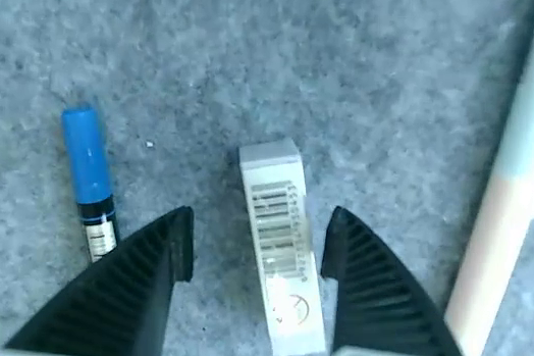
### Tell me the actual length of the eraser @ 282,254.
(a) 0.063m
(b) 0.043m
a

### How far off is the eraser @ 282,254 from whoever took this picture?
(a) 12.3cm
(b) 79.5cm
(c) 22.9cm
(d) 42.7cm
a

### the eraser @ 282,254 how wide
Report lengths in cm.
1.5cm

